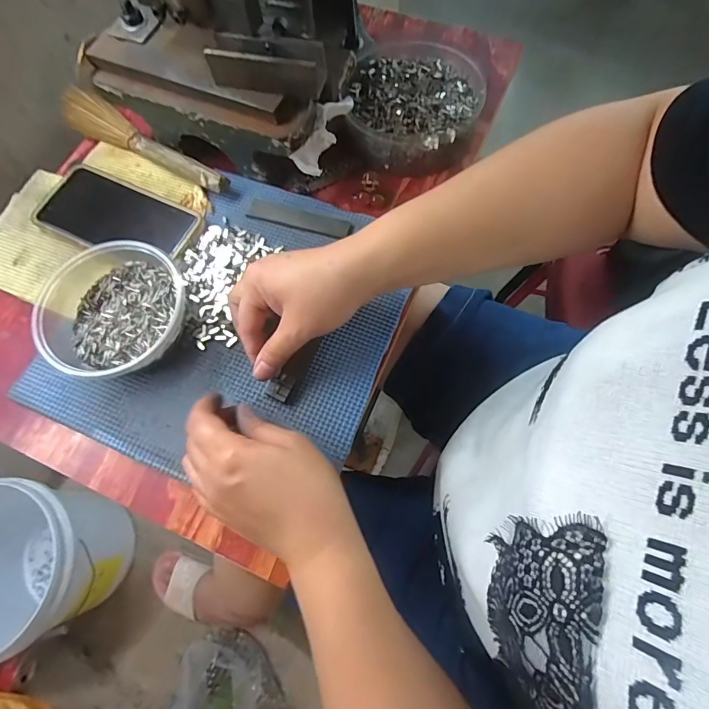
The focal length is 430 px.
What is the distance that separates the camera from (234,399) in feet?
1.124

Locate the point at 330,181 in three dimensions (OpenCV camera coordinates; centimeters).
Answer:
(-2.4, -17.3, 42.8)

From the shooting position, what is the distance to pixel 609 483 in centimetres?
19.5

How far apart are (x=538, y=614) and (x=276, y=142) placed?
0.371m

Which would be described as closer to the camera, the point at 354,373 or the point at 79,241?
the point at 354,373

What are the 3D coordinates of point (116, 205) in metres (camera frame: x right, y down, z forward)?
(-0.227, -0.142, 0.407)

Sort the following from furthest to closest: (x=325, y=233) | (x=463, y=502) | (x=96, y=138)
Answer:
(x=96, y=138), (x=325, y=233), (x=463, y=502)

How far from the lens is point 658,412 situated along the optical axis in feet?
0.625

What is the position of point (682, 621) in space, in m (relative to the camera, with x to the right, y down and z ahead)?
(0.117, 0.095, 0.152)

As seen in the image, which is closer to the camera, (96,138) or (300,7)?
(300,7)

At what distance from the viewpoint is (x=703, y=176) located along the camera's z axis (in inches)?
9.04

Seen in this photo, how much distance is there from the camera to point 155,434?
0.339 m

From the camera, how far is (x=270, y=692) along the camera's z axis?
0.797 m

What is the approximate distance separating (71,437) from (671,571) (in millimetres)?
403

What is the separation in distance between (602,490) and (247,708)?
0.859 m

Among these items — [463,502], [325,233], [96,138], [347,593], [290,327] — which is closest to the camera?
[347,593]

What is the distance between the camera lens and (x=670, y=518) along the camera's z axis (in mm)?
172

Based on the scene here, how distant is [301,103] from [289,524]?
1.083 feet

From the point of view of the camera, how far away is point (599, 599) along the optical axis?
0.546 ft

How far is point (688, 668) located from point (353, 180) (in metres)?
0.413

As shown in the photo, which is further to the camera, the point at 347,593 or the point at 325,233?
the point at 325,233

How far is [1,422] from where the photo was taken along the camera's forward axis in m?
0.357

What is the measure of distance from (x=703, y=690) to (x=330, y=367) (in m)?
0.272
